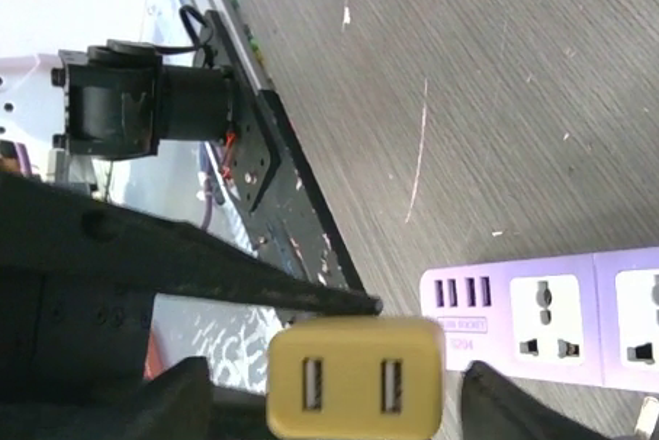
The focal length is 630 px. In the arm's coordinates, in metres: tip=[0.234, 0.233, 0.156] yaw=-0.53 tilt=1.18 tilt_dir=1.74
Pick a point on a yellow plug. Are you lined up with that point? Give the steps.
Yellow plug: at (357, 366)
Where the gripper would land if it went straight down: (330, 371)
Offset right in the picture ≈ 0.013 m
Offset up in the picture ≈ 0.004 m
Picture right, in the arm's axes = (cos(yaw), sin(yaw)) = (cos(-0.53), sin(-0.53)) = (0.863, -0.506)
Picture up, in the arm's axes = (-sin(yaw), cos(yaw)) = (0.506, 0.863)
Move = offset right · picture right + offset up · picture up = 0.013 · (0.863, -0.506) + 0.004 · (0.506, 0.863) = (0.013, -0.003) m
New position = tip + move = (0.234, 0.233) + (0.013, -0.003) = (0.247, 0.230) m
Length of the move = √(0.013² + (-0.003)²) = 0.013 m
Lined up (within 0.02 m)? 0.013 < 0.02, so yes
